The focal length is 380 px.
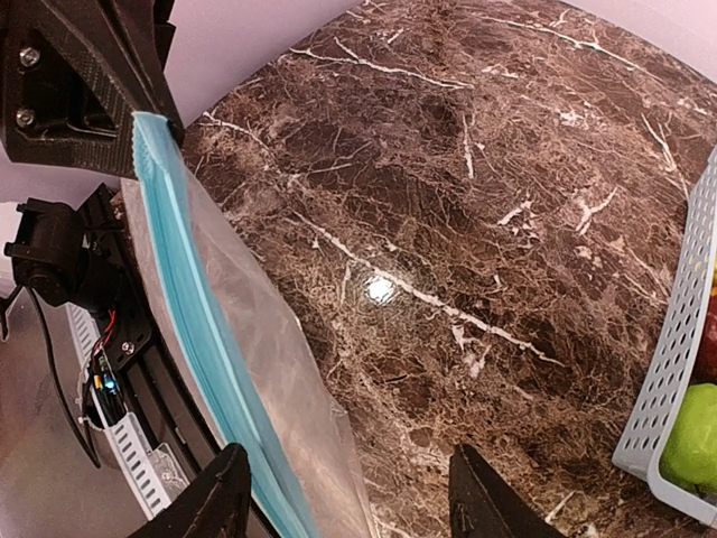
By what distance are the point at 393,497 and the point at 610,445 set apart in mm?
167

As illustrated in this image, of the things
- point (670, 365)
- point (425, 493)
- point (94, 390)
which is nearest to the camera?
point (670, 365)

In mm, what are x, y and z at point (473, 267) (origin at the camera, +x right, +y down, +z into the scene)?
(103, -2, 305)

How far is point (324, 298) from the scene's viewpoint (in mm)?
329

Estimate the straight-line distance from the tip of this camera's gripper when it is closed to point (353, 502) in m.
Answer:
0.20

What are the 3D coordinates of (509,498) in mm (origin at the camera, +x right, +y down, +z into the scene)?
(33, 47, 65)

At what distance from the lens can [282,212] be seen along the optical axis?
38.0cm

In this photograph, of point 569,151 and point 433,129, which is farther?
point 433,129

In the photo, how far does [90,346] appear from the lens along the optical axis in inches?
14.91

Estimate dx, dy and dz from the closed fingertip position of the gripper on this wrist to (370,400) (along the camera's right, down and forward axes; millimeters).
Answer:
(17, 49, 190)

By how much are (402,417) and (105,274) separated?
335 millimetres

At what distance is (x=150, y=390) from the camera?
335mm

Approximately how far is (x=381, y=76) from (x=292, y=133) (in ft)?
0.43

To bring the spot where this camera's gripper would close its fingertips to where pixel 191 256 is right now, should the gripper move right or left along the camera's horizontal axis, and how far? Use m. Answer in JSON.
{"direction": "left", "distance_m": 0.033}

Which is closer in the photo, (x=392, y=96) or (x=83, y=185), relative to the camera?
(x=392, y=96)

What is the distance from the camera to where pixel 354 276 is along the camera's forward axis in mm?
331

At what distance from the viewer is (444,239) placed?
0.32m

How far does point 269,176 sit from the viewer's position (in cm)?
40.5

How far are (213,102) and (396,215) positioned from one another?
0.36m

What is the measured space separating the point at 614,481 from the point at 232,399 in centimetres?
28.3

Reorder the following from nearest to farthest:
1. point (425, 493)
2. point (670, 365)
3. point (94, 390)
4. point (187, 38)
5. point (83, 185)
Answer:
point (670, 365) → point (425, 493) → point (94, 390) → point (187, 38) → point (83, 185)

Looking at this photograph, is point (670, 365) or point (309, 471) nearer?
point (670, 365)

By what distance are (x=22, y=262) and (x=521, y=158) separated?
476 millimetres

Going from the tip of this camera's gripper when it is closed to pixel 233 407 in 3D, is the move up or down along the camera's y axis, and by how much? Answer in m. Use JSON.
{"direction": "up", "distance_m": 0.019}

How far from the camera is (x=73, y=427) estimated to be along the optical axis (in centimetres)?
33.0

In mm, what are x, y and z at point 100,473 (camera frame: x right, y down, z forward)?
(-264, 217, 310)

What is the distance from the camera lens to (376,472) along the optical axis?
0.26 metres
